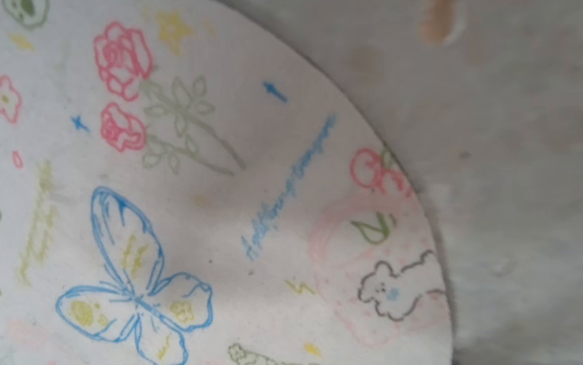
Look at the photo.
1. I want the one farther from the camera, pixel [454, 108] or pixel [86, 355].
That's pixel [86, 355].
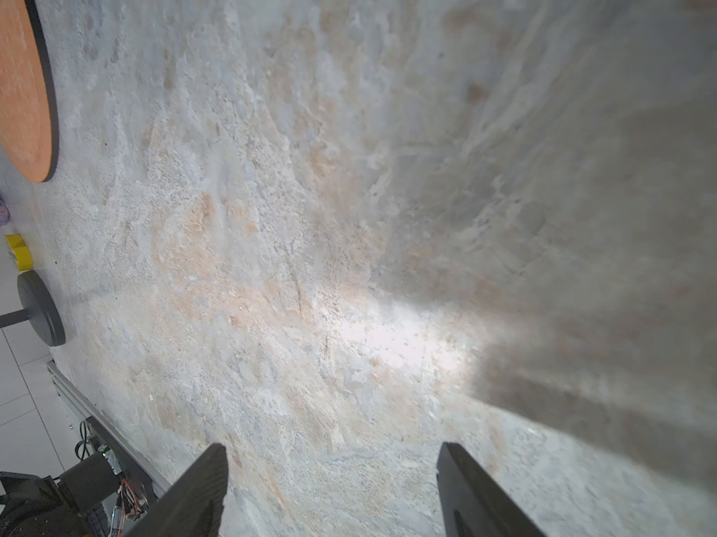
2. I want the one farther from the camera, pixel [112, 328] or pixel [398, 248].
That's pixel [112, 328].
